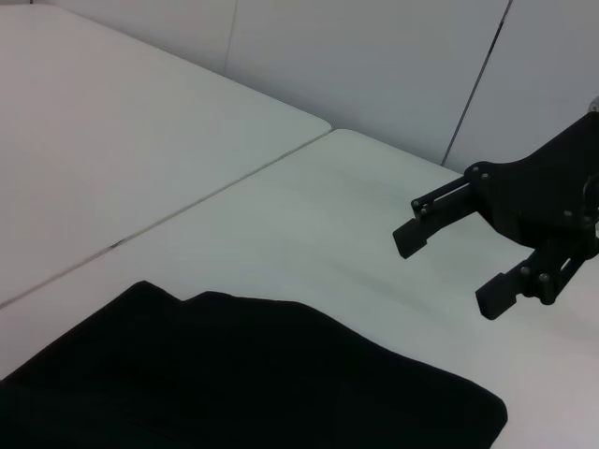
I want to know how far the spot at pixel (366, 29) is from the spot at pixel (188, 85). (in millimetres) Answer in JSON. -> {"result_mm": 265}
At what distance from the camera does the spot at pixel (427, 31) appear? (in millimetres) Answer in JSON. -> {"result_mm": 768}
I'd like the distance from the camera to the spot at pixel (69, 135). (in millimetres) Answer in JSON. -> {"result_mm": 605}
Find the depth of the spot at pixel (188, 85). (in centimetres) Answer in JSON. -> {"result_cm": 83.1}
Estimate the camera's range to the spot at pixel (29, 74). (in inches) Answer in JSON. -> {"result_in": 28.2}
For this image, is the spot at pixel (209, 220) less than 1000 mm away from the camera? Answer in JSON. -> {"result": true}
